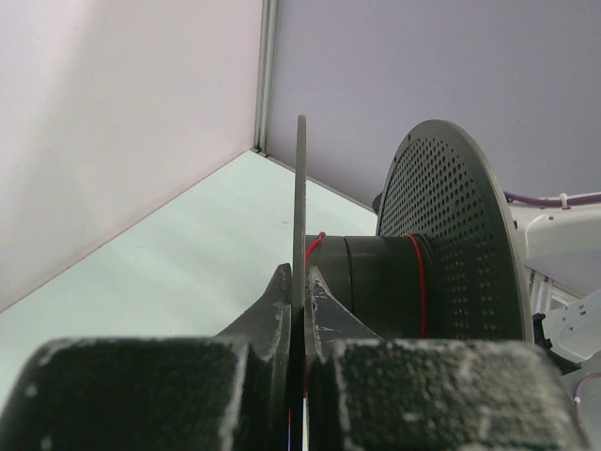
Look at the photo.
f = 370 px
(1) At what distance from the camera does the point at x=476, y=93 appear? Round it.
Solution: 0.71 metres from the camera.
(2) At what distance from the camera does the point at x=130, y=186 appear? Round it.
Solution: 0.72 metres from the camera.
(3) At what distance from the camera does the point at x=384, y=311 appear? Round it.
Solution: 0.17 metres from the camera.
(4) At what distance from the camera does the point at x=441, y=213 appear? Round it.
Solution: 0.16 metres from the camera.
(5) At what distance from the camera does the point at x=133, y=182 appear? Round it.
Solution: 0.73 metres from the camera.
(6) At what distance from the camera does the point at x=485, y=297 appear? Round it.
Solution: 0.13 metres from the camera.
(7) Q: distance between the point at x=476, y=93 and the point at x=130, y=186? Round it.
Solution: About 0.70 metres.
